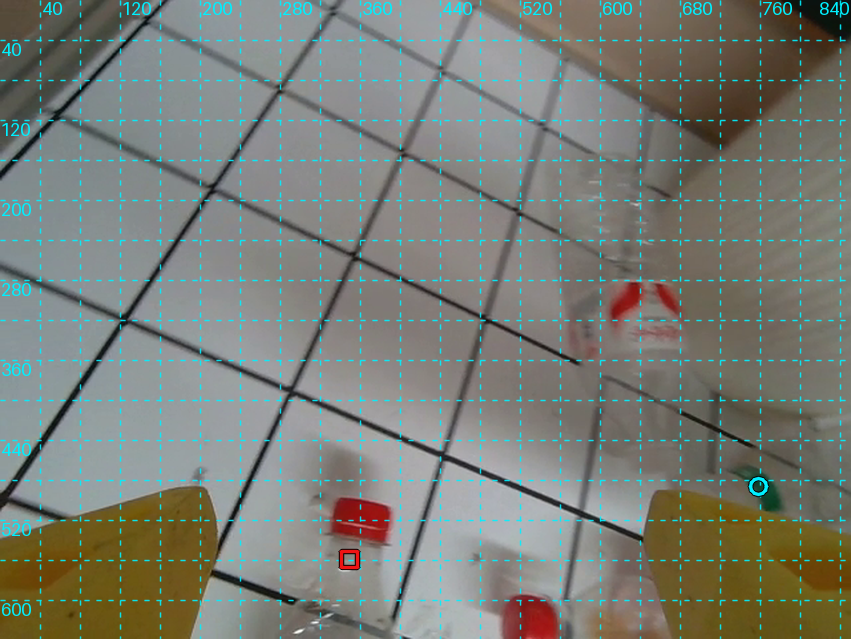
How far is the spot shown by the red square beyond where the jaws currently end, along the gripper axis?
~12.8 centimeters
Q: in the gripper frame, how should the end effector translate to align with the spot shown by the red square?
left by 4.2 centimeters, then down by 16.8 centimeters
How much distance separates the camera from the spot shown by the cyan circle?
~33.5 centimeters
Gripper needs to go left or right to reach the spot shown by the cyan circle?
right
